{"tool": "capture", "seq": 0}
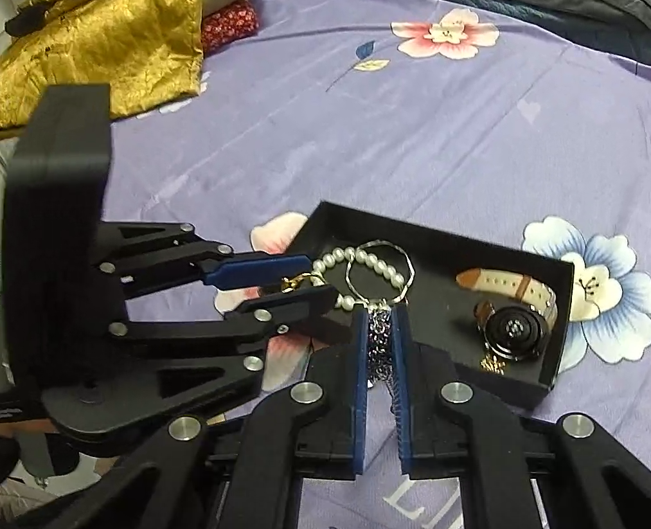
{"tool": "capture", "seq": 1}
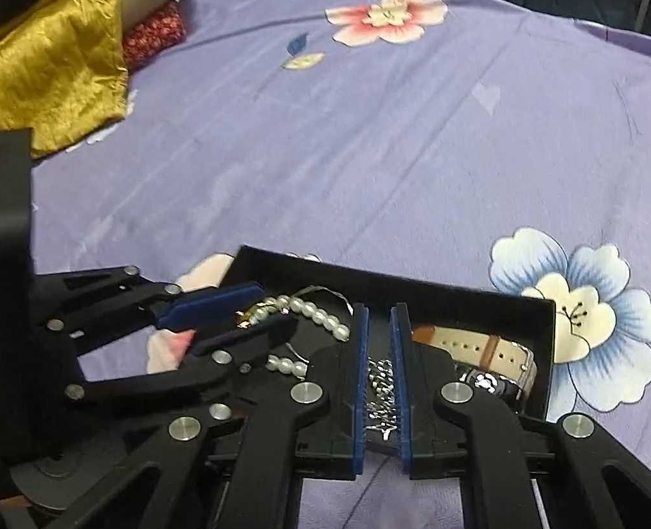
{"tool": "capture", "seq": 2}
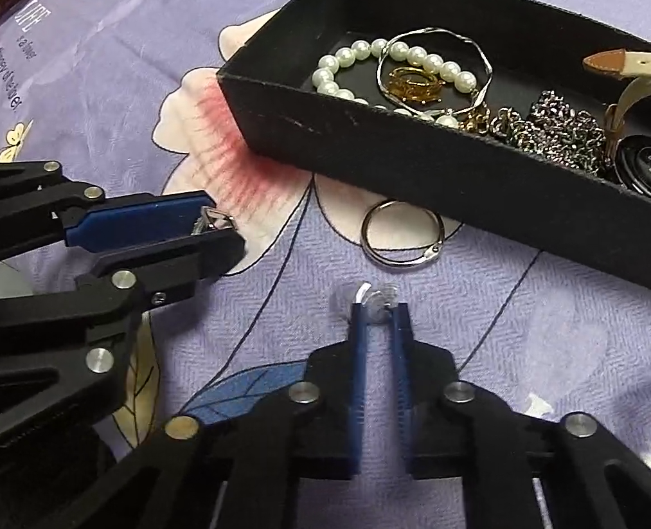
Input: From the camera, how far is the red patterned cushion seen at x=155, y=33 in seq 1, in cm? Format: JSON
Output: {"result_cm": 52.8}
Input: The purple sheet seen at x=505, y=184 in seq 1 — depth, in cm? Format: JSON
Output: {"result_cm": 28.2}
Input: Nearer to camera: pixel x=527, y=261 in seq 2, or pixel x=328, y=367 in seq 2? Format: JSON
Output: {"result": "pixel x=328, y=367 in seq 2"}
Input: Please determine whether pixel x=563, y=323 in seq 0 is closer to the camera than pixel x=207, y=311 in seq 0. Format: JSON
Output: {"result": true}
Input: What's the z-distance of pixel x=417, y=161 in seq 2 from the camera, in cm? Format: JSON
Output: {"result_cm": 11.7}
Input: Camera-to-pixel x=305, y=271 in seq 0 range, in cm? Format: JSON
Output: {"result_cm": 22.5}
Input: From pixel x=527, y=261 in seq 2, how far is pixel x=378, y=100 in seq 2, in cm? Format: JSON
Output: {"result_cm": 9.5}
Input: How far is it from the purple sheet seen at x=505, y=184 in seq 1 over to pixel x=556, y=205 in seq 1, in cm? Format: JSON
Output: {"result_cm": 4.5}
